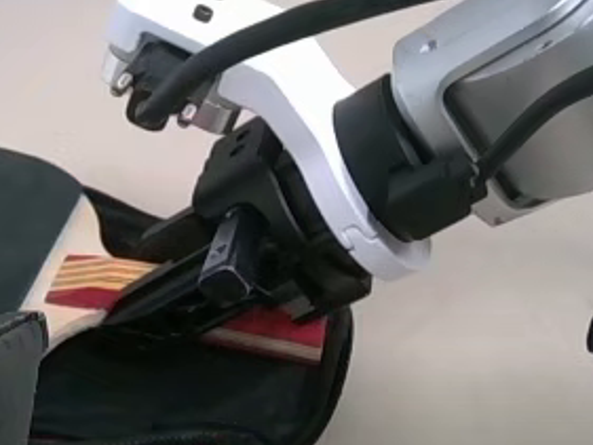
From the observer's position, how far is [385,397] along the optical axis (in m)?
0.287

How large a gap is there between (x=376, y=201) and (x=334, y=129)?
2.3 centimetres

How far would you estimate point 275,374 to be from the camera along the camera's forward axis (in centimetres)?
28.7

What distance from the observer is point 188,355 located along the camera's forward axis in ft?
0.962

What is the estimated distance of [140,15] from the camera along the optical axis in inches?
8.54

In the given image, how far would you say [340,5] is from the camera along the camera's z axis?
17.8cm

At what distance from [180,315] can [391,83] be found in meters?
0.107

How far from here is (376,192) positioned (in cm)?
23.0

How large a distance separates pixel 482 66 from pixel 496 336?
130 mm

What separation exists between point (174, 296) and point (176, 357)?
0.106ft

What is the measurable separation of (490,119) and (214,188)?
8.1 centimetres

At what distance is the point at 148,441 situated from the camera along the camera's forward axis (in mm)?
249

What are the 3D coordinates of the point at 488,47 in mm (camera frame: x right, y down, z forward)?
(48, -44, 214)

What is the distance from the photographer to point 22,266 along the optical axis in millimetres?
302

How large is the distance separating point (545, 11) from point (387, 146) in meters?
0.051

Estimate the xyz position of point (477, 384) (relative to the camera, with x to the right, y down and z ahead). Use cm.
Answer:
(6.3, 5.7, 29.2)

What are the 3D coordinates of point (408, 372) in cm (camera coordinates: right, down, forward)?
(4.0, 5.4, 29.7)

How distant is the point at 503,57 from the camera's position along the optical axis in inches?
8.45
